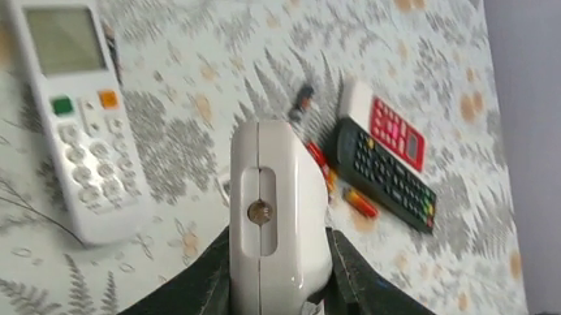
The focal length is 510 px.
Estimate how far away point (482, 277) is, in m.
0.642
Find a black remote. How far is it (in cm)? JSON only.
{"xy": [387, 175], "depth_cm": 47.4}
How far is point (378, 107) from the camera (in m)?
0.487
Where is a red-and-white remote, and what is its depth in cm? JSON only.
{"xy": [387, 129], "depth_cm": 49.3}
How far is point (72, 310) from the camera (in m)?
0.276
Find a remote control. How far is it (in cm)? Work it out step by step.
Pixel: (74, 116)
Opposite edges: (41, 122), (123, 99)
Size in pixels = √((123 - 41)² + (122 - 99)²) = 85 px
Physical size ≈ 4.6 cm
Depth = focal length × physical size / size in pixels = 510 × 4.6 / 85 = 27.6 cm
